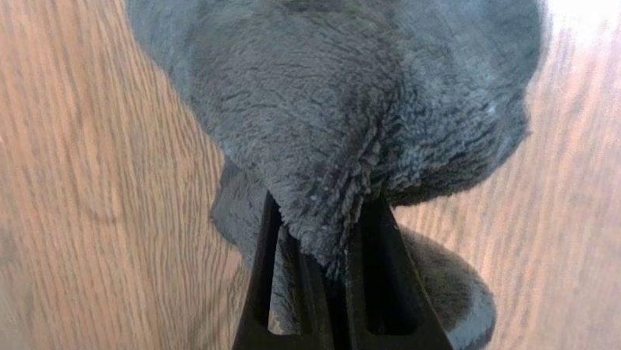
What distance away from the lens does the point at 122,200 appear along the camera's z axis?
353 mm

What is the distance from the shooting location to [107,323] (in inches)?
15.85

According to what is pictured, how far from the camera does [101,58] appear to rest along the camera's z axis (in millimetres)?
311

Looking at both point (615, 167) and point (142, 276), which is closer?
point (615, 167)

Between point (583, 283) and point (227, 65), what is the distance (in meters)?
0.338

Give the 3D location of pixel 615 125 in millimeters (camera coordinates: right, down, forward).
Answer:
(187, -30, 320)

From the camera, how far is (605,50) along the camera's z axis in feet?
0.987

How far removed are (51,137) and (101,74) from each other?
0.202ft

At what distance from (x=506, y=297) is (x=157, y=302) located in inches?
10.53

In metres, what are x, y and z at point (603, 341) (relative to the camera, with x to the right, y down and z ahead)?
(0.224, 0.128, 0.391)

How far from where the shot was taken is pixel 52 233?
1.205 feet

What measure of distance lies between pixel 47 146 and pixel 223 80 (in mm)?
260

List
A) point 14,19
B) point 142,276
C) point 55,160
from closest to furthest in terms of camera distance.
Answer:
point 14,19 → point 55,160 → point 142,276

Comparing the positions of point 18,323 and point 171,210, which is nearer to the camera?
point 171,210

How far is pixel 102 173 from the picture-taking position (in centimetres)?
34.5

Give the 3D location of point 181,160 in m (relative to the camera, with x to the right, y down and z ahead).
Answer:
(-0.089, -0.010, 0.339)

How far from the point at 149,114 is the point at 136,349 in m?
0.211

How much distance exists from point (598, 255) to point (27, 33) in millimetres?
409

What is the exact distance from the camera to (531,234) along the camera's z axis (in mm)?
353

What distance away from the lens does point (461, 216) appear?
1.149 feet

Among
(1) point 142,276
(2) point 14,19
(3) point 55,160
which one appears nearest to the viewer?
(2) point 14,19

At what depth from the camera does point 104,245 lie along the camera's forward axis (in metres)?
0.370
